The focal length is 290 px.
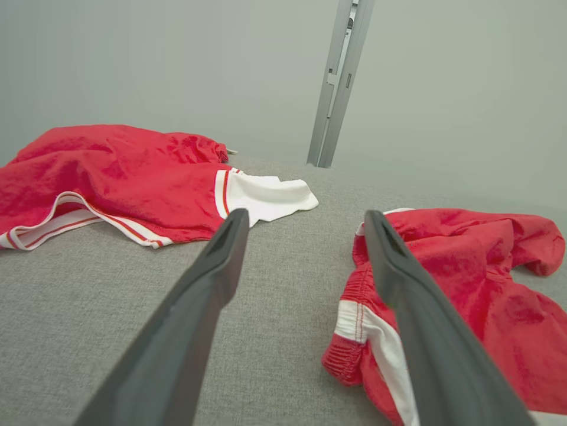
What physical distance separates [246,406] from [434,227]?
22.7cm

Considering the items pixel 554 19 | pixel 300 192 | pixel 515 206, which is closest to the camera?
pixel 300 192

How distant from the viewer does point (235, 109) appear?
2.526ft

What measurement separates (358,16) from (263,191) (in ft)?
1.87

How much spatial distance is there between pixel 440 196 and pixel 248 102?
530 mm

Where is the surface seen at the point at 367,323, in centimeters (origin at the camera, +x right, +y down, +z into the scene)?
(5.3, 6.9, 17.9)

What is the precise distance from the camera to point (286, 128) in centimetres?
79.5

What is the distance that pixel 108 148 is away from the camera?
325 millimetres

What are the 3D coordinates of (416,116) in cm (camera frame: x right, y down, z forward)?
(37.0, -27.0, 77.2)

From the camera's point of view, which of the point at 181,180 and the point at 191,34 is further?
the point at 191,34

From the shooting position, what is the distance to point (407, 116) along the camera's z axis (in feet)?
2.54

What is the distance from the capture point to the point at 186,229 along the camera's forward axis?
28.9 cm

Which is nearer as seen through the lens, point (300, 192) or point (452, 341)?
point (452, 341)

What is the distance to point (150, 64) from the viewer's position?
2.328ft

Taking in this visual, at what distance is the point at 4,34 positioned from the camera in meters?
0.66

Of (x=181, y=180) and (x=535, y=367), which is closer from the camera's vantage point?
(x=535, y=367)

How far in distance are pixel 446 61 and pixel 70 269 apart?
0.87 meters

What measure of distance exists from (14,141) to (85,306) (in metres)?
0.90

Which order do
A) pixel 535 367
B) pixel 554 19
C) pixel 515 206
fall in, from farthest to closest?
pixel 554 19, pixel 515 206, pixel 535 367

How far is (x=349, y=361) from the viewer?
0.18 meters

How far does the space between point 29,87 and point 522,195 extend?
4.910ft

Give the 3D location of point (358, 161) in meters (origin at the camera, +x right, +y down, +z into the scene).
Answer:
(0.225, -0.154, 0.849)

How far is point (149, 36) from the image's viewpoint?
2.221 ft
